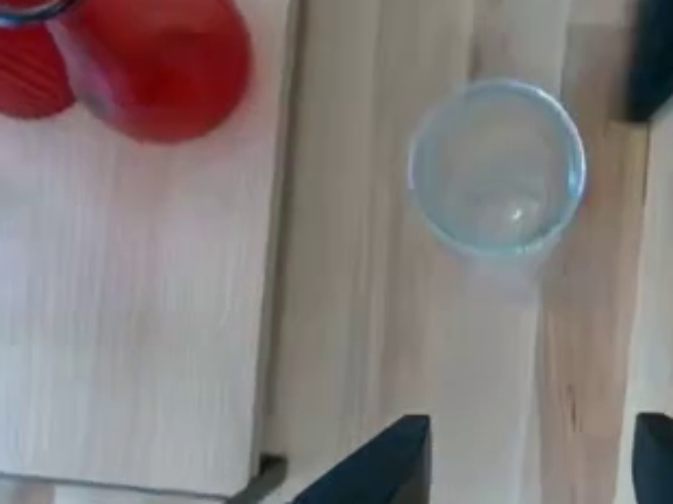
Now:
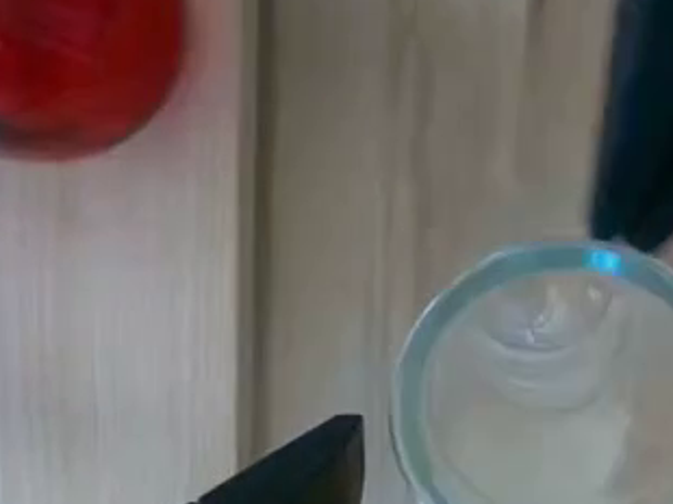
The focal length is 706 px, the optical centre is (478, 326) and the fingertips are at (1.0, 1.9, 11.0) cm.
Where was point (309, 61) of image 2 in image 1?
[322, 105]
